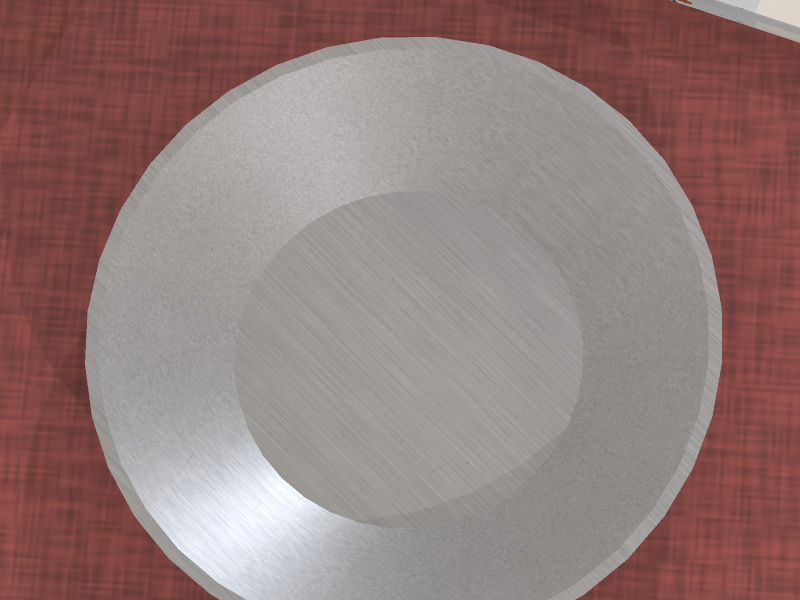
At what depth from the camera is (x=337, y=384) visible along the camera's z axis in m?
0.81

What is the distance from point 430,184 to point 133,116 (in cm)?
7.4

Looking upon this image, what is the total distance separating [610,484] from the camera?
78.5cm

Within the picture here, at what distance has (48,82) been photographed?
0.84 meters

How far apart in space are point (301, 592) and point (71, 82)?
0.466 ft

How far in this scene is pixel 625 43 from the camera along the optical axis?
0.83m

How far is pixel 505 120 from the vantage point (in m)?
0.81

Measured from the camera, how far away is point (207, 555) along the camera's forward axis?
782 millimetres

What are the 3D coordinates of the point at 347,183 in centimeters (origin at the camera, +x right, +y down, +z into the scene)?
(-1.2, -2.7, 81.8)

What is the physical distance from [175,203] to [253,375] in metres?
0.04

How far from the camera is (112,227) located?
0.83 metres

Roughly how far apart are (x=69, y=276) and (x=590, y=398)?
4.99 inches

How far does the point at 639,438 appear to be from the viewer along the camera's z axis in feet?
2.58

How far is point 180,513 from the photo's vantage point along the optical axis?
78.7 centimetres

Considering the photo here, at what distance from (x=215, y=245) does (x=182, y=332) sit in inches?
0.87

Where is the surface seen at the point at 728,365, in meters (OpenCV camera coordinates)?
(0.075, 0.015, 0.804)

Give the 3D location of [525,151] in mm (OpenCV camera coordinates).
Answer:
(29, -34, 810)

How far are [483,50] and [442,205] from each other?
0.04m
